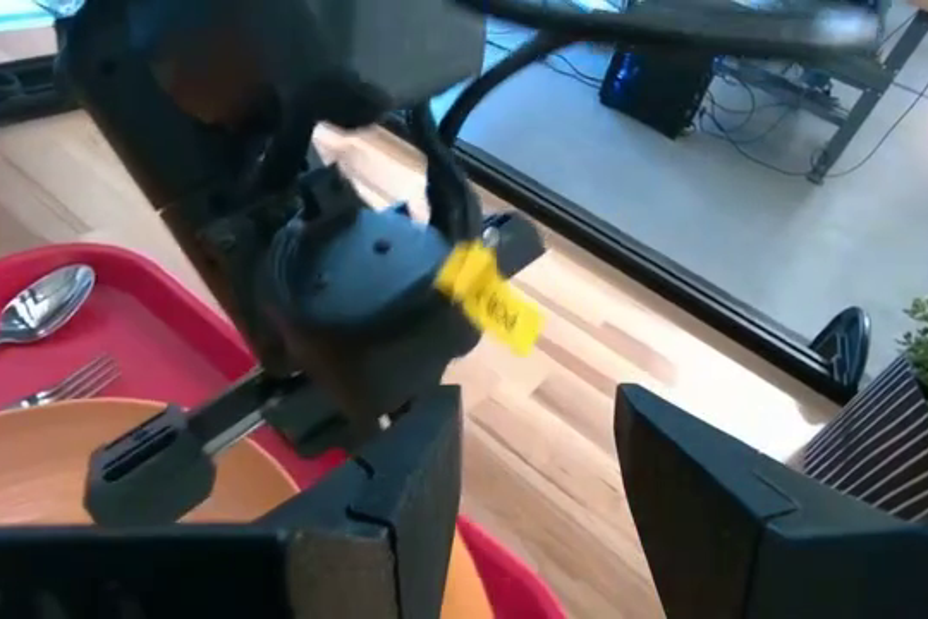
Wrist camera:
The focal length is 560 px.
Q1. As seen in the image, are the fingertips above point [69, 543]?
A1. yes

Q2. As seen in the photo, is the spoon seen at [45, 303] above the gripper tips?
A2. yes

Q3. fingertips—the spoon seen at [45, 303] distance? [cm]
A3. around 40.2 centimetres

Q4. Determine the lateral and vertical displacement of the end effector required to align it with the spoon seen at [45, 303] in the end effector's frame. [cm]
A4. left by 30.9 centimetres; down by 6.7 centimetres

